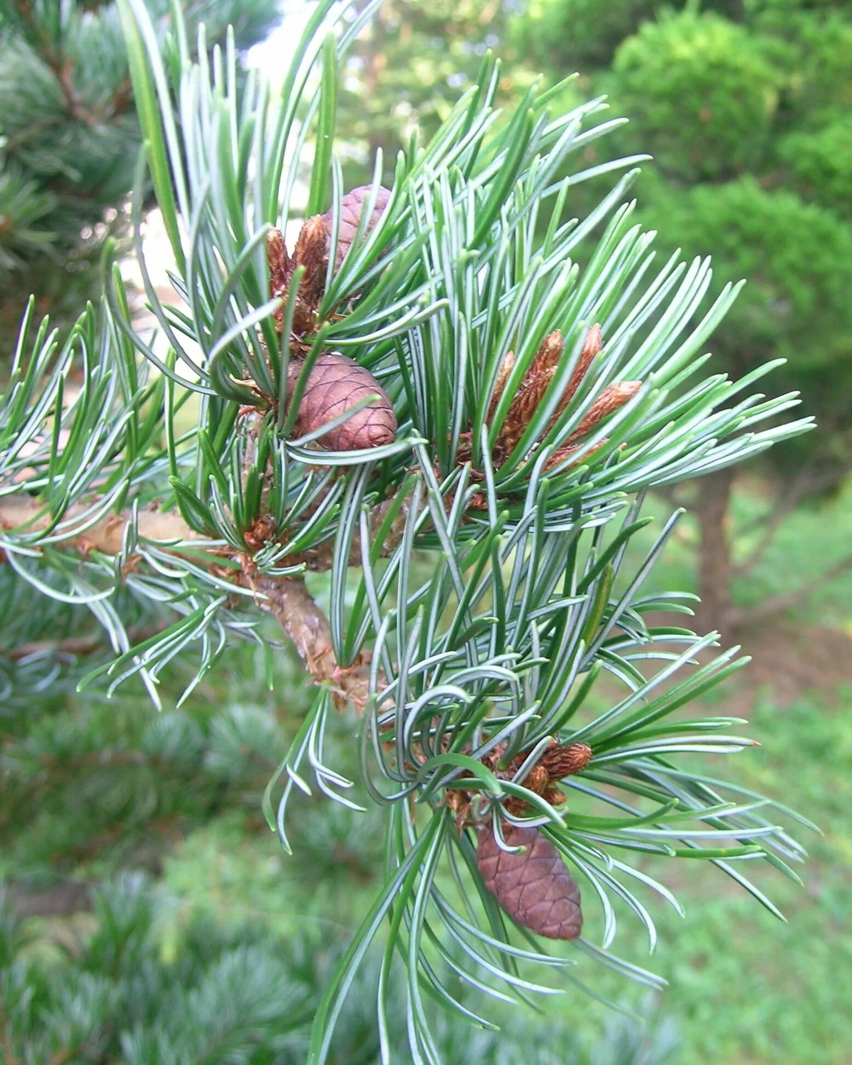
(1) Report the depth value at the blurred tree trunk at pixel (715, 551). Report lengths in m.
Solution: 4.328
